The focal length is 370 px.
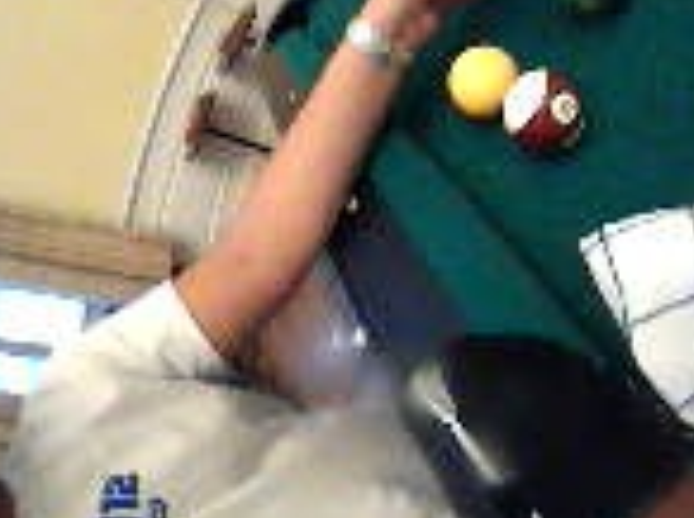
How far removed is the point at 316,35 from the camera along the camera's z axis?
592 millimetres

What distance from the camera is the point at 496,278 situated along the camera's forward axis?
8.73 inches

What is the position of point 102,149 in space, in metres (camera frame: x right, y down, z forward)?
(-1.388, -0.593, 1.849)

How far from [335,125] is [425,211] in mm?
106

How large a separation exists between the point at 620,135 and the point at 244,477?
40.2 centimetres

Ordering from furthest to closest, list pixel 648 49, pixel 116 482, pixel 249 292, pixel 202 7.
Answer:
pixel 202 7
pixel 249 292
pixel 116 482
pixel 648 49

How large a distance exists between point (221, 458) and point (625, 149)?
40.2 cm

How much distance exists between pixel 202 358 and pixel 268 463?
13.0 cm

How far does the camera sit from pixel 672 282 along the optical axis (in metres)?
0.141

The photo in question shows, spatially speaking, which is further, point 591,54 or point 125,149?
point 125,149

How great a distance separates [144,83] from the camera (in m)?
1.833

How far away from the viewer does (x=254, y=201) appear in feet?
1.174

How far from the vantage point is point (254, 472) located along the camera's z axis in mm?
305

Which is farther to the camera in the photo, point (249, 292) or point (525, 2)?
point (249, 292)

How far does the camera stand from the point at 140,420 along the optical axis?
12.27 inches

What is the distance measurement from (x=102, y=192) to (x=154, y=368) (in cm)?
201.6

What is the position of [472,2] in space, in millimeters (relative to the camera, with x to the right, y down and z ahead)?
(118, -265, 311)

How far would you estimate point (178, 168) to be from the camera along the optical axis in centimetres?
204.6

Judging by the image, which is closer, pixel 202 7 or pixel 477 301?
pixel 477 301

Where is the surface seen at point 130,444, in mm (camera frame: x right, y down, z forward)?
(-200, 163, 290)

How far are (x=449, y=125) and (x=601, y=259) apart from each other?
7.51 inches

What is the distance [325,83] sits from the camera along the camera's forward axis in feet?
0.971

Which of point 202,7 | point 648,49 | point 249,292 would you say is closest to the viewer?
point 648,49
